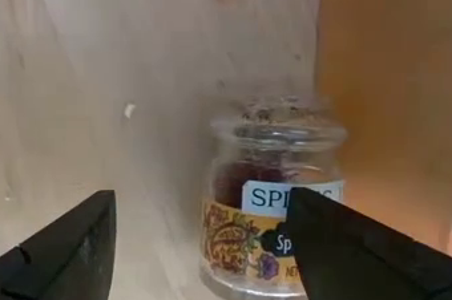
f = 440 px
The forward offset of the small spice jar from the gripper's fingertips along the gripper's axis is 1.4 centimeters.
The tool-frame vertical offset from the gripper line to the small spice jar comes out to 1.6 centimeters up.
